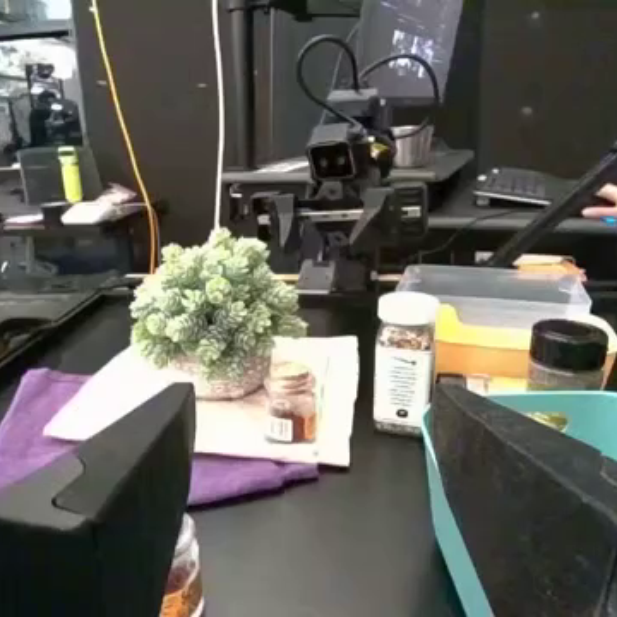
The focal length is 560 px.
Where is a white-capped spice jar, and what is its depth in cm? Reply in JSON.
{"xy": [401, 365], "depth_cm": 42.3}
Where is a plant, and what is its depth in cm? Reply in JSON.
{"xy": [215, 307], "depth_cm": 43.7}
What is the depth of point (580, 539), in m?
0.061
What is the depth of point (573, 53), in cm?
203.2
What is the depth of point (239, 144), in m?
1.218
